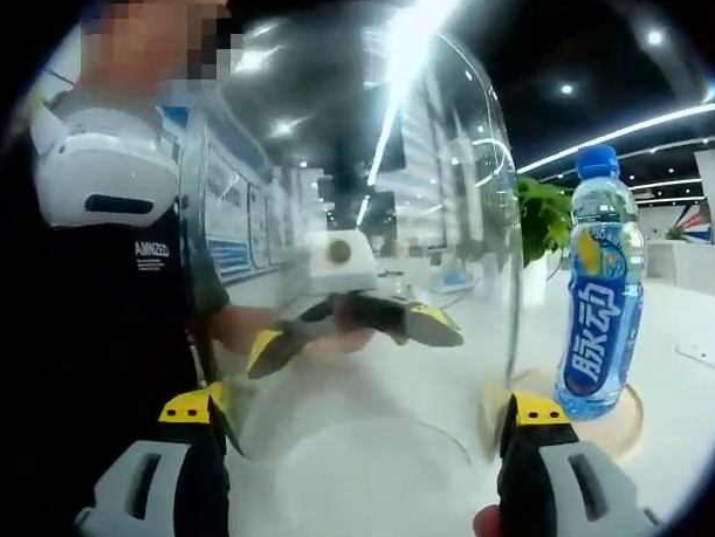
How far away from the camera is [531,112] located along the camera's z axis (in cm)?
220.3

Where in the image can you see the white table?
(693, 385)

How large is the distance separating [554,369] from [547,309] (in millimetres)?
320

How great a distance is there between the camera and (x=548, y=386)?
6.44 inches

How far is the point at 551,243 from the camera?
39.8 centimetres

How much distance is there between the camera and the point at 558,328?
31.7cm

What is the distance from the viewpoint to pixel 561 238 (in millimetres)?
369

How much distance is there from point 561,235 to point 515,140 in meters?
3.943

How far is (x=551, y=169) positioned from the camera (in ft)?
11.284

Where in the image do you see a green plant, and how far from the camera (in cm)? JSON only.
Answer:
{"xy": [548, 221], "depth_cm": 38.8}

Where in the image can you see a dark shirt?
(95, 280)

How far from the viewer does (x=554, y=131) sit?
2390 mm

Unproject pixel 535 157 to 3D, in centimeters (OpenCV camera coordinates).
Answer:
(317.5, -204.0, 327.7)

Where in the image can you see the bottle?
(600, 303)

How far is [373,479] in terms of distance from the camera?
0.121m

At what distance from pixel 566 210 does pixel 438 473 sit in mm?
538

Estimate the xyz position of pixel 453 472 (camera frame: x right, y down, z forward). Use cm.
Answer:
(6.4, 13.8, 11.6)
